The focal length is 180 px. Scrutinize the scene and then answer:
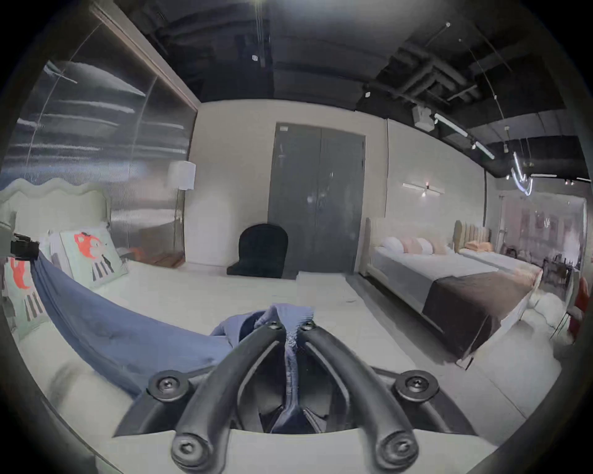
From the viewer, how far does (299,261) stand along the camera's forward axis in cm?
267.8

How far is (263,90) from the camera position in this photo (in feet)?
7.12

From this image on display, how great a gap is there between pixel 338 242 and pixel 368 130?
1.98 m

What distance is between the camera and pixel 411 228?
98.63 inches

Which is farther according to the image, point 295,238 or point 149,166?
point 295,238

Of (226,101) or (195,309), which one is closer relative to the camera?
(195,309)

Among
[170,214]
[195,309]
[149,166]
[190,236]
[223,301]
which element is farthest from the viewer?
[190,236]

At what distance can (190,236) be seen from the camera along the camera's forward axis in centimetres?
239.1

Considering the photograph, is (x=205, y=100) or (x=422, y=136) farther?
(x=422, y=136)

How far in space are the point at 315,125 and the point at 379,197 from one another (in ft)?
5.00

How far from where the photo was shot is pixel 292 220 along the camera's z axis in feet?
8.41

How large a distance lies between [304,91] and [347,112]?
809 mm

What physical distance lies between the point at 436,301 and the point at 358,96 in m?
2.75

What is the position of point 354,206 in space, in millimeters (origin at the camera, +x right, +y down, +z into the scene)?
(894, -484, 2609)

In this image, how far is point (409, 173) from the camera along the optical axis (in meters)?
2.55

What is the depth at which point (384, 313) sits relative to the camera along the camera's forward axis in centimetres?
157.6

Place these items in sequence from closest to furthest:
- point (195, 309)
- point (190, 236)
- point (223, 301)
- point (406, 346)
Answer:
point (195, 309), point (223, 301), point (406, 346), point (190, 236)

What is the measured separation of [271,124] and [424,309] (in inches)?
118.59

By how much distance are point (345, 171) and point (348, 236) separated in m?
1.01

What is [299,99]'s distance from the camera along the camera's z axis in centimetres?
218.7

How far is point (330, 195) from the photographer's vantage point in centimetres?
255.2

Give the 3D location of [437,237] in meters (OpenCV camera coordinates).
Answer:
(2.560, -0.004, 2.516)

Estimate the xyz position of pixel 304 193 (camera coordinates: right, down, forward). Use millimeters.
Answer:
(110, -659, 2513)
